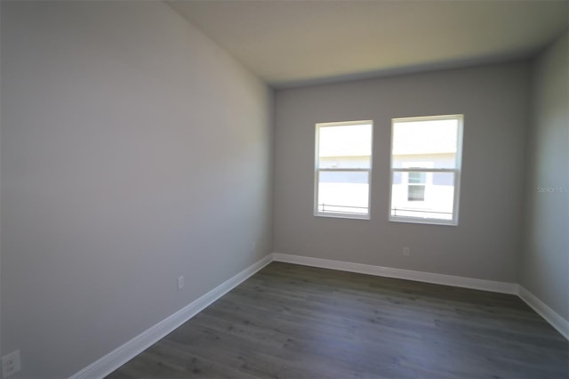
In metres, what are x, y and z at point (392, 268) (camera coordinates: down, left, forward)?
(1.13, -1.55, 3.48)

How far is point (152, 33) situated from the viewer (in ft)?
6.40

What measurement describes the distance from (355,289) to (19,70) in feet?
11.3

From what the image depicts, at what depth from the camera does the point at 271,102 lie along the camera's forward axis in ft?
12.8

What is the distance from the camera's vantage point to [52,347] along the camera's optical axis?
1.41 meters

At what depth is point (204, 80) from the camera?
249 centimetres

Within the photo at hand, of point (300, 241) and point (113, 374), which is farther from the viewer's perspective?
point (300, 241)

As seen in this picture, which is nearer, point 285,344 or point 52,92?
point 52,92

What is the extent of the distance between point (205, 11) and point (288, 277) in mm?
3183

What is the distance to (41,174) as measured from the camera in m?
1.34

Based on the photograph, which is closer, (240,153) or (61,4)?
(61,4)

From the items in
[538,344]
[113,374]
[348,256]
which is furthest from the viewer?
[348,256]

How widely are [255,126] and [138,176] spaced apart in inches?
76.5

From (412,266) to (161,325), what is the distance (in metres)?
3.13

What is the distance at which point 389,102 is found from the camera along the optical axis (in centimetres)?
341

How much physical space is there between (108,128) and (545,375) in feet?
11.6

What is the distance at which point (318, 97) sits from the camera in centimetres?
379

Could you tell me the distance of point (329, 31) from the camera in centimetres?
236

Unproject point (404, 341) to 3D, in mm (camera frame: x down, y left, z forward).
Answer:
(1303, -1028, 2084)

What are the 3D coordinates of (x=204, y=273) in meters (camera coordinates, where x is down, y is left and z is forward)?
(0.90, 0.86, 2.59)

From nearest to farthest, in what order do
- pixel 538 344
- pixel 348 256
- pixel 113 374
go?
pixel 113 374 → pixel 538 344 → pixel 348 256

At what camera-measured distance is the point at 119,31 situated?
171 cm

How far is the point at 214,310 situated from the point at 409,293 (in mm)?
2310
